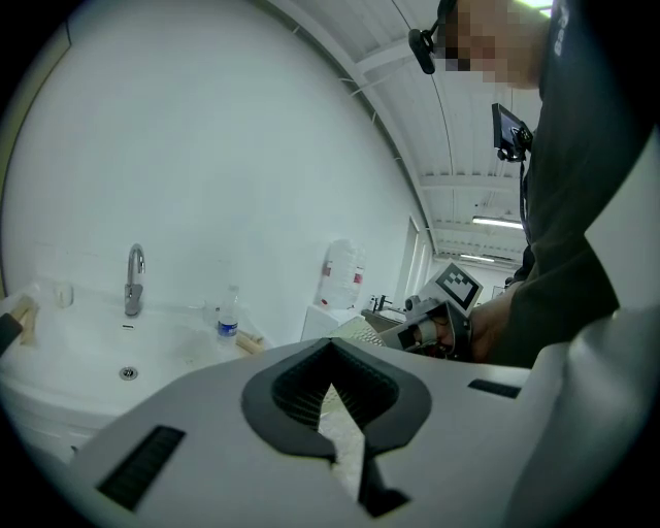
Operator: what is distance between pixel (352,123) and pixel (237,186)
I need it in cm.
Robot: 116 cm
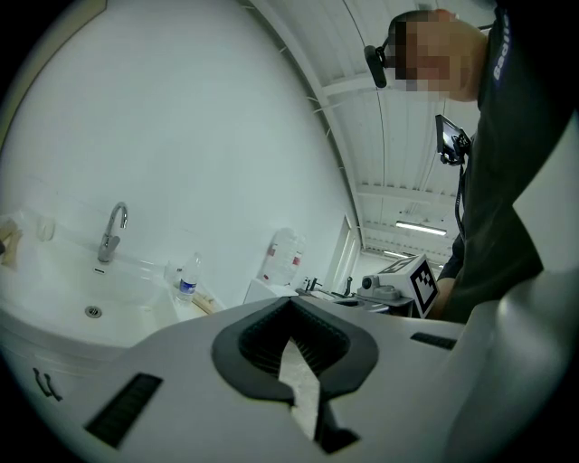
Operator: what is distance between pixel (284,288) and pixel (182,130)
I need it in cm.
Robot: 120 cm
